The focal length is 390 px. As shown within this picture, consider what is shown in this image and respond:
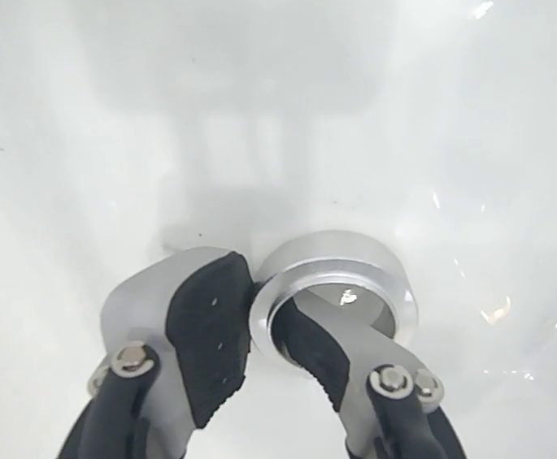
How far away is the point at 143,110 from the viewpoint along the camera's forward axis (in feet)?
0.33

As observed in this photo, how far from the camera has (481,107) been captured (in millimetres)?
96

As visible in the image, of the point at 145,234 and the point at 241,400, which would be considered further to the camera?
the point at 241,400

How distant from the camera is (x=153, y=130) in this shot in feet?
0.33

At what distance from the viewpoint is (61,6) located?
0.09 m

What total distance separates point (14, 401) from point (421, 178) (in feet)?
0.63

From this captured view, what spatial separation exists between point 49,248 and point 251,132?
0.247ft

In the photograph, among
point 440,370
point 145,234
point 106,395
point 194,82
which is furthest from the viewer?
point 440,370

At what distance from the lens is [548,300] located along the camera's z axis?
0.12 metres

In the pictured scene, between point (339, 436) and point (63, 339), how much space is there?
12.3 cm

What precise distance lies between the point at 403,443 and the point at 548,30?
3.64 inches

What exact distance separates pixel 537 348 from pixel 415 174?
3.28 inches

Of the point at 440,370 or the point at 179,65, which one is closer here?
the point at 179,65

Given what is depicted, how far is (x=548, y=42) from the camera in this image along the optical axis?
8.9 centimetres

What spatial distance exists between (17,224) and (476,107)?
131 mm

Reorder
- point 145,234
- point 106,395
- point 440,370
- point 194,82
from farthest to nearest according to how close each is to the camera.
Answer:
point 440,370, point 145,234, point 194,82, point 106,395

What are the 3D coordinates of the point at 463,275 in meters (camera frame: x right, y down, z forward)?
(0.057, 0.014, 0.120)

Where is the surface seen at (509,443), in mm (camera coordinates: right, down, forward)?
(104, 95, 163)

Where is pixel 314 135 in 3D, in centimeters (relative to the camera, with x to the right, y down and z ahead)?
(0.9, -2.3, 10.1)

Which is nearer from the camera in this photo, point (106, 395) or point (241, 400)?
point (106, 395)

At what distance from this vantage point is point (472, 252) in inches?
4.55

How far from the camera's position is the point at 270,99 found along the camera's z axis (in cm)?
9.7

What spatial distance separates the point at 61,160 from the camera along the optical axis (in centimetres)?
10.6
